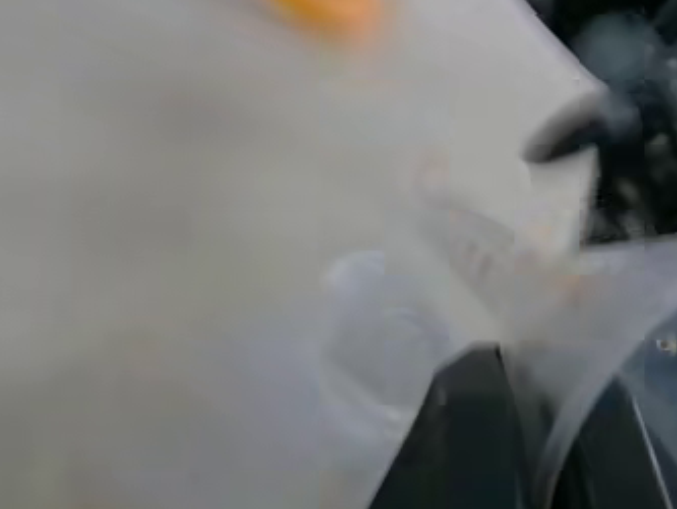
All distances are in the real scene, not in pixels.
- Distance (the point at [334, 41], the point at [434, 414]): 39.4 cm
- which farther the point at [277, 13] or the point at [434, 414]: the point at [277, 13]
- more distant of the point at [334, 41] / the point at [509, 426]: the point at [334, 41]
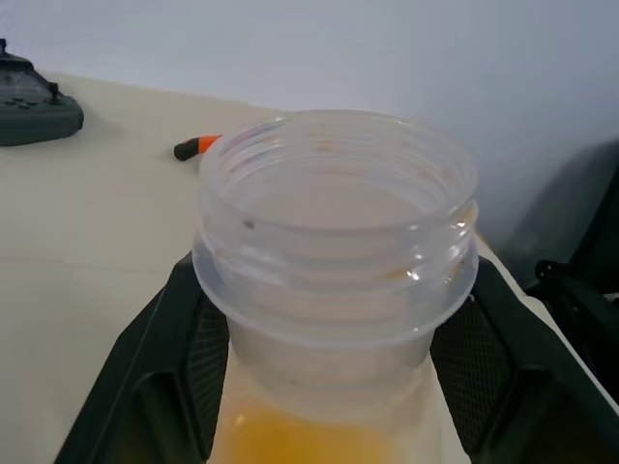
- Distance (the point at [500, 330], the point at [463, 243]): 1.6 cm
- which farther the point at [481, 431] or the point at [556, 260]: the point at [556, 260]
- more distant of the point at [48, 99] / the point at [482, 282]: the point at [48, 99]
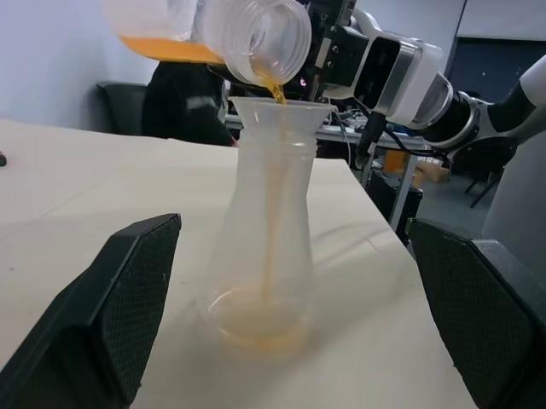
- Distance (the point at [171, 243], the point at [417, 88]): 23.7 cm
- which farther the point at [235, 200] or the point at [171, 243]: the point at [235, 200]
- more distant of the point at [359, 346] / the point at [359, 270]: the point at [359, 270]
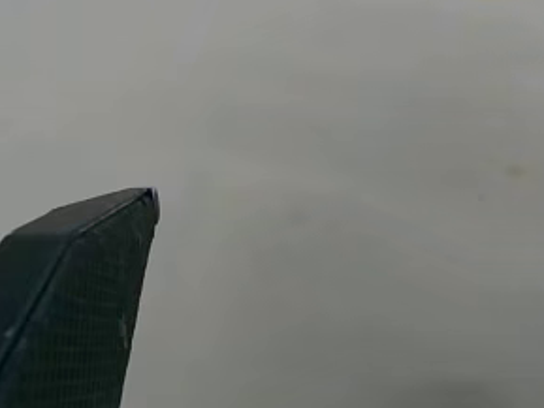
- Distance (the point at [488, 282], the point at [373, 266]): 2.1 cm
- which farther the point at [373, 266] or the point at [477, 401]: the point at [373, 266]
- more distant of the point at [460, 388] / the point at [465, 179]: the point at [465, 179]
